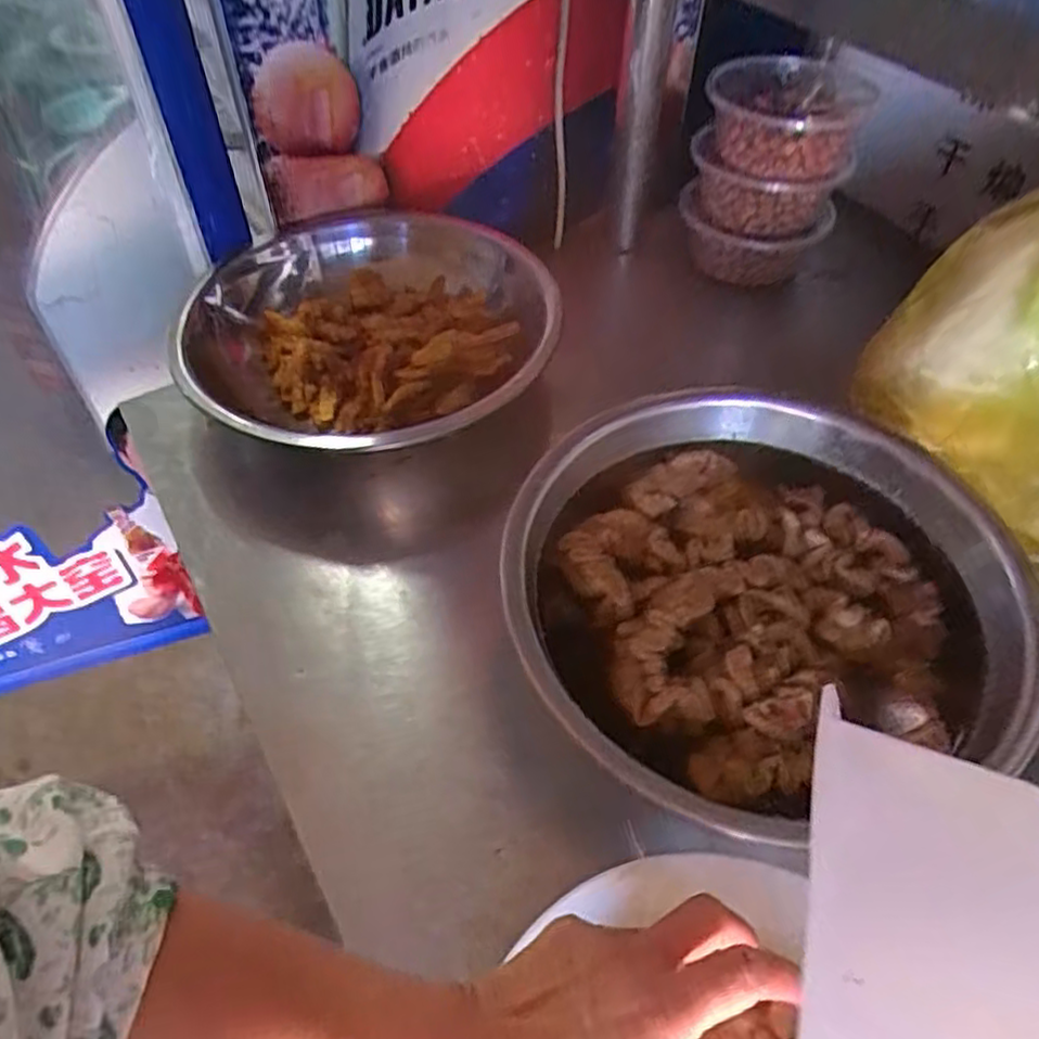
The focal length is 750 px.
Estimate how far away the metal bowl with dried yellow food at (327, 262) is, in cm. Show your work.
Edges: (178, 319), (557, 340)
Real size ≈ 32.4 cm
Size in pixels = √((557 - 178)² + (340 - 319)²) = 380 px
Distance = focal length × real size / size in pixels = 750 × 32.4 / 380 = 63.9 cm
